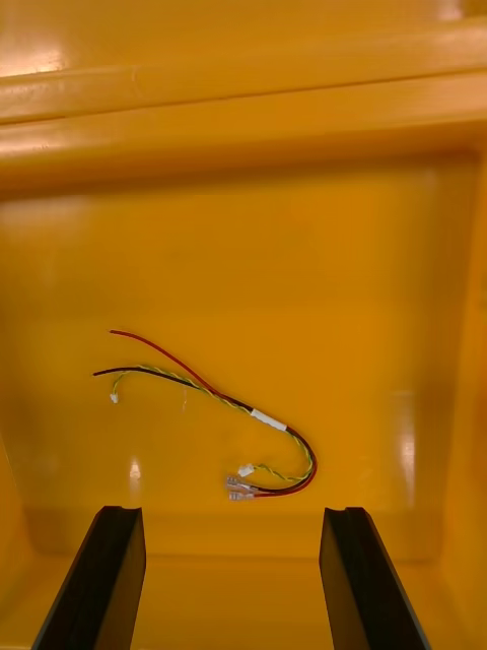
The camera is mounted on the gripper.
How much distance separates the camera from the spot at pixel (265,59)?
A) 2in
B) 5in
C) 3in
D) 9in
B) 5in
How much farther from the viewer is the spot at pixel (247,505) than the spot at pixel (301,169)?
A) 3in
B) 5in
A) 3in
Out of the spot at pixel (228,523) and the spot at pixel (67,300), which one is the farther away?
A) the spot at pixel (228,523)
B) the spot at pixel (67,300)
A) the spot at pixel (228,523)
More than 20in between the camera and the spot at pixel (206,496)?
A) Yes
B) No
B) No
